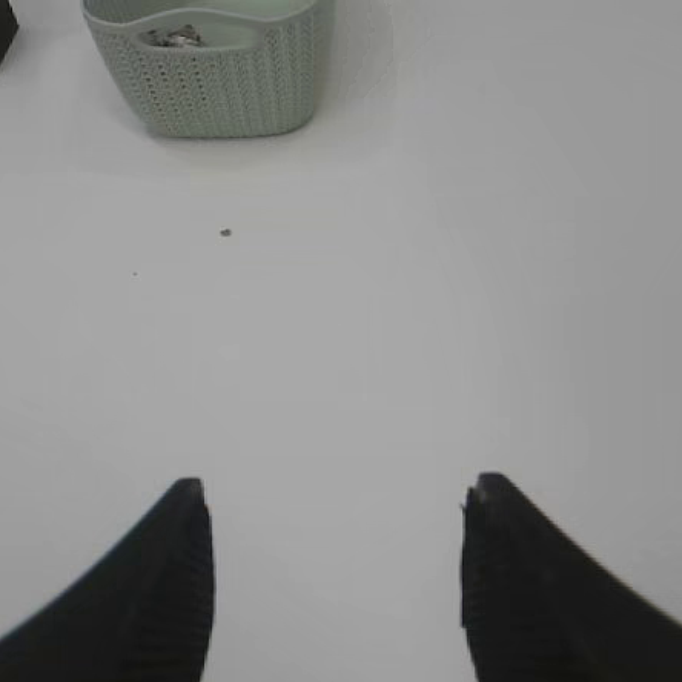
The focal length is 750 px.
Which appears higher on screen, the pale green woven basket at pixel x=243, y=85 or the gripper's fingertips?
The pale green woven basket at pixel x=243, y=85
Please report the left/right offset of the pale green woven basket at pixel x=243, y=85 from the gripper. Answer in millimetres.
49 mm to the left
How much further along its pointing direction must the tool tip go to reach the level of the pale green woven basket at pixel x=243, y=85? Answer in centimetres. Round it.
About 39 cm
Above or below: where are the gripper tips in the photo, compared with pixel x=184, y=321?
Below
